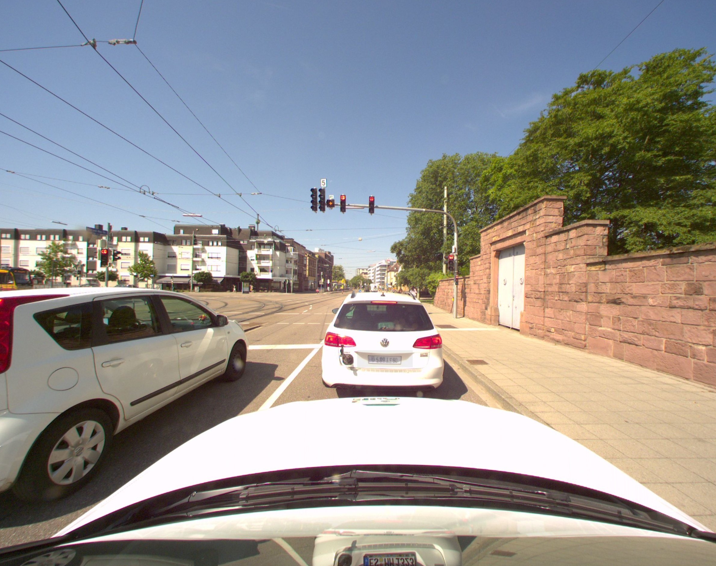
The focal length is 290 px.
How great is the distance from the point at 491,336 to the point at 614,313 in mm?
3282

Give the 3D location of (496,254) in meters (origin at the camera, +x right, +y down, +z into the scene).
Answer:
(5.47, -1.09, 11.22)

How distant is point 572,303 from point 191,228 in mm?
78289

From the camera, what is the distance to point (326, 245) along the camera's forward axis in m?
27.8

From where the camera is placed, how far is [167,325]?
3.45m

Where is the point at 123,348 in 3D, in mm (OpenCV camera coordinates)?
(-2138, 596, 2792)

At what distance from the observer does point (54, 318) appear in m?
2.32

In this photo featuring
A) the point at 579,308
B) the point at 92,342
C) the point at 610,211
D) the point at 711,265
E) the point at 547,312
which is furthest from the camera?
the point at 610,211

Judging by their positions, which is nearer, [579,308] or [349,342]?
[349,342]

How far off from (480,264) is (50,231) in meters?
87.3

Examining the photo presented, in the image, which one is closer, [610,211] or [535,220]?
[535,220]

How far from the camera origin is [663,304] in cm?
447

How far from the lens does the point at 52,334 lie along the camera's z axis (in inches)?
90.2

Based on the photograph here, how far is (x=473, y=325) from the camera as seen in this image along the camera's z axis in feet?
35.9

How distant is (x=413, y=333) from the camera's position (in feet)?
12.2

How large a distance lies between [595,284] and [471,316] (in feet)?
25.9

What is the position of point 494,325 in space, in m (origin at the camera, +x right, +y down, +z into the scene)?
(5.28, 1.62, 10.99)

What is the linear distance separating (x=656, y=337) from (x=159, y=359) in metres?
7.14

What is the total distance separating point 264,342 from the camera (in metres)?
8.19

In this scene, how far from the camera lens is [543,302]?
7669mm

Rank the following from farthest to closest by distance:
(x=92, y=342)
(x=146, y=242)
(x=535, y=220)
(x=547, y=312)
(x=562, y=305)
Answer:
(x=146, y=242) → (x=535, y=220) → (x=547, y=312) → (x=562, y=305) → (x=92, y=342)

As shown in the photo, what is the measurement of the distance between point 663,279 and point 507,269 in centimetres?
610

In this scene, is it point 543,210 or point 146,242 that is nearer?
point 543,210
